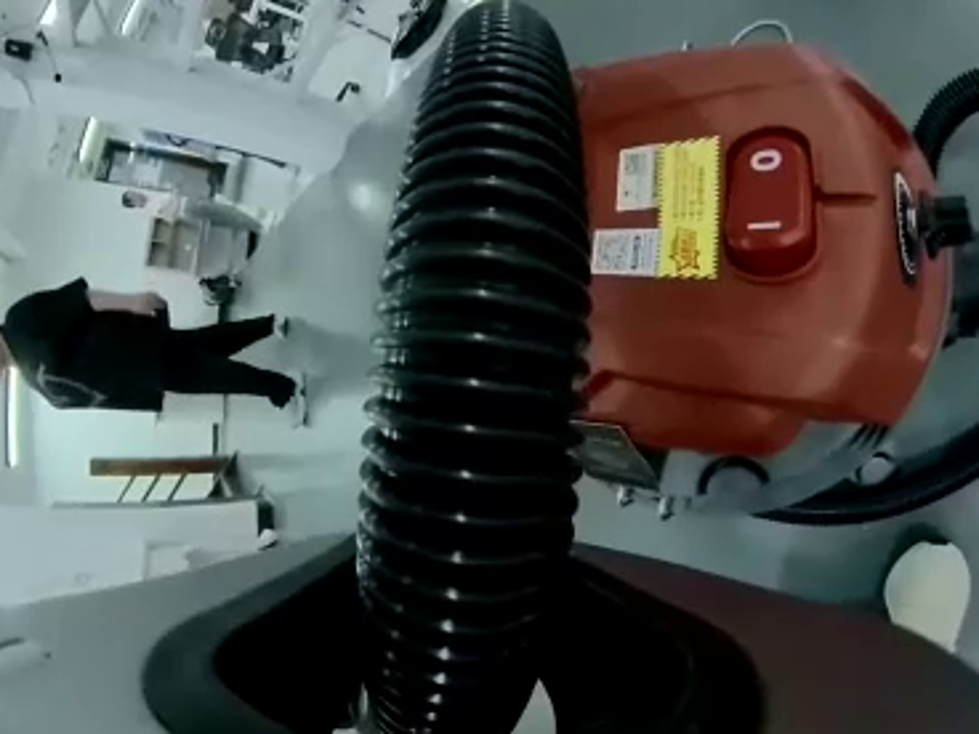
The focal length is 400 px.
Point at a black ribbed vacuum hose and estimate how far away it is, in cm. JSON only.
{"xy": [469, 472], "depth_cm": 7.2}
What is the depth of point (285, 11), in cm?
387.4
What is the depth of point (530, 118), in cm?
8.7
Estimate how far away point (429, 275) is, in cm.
8.2
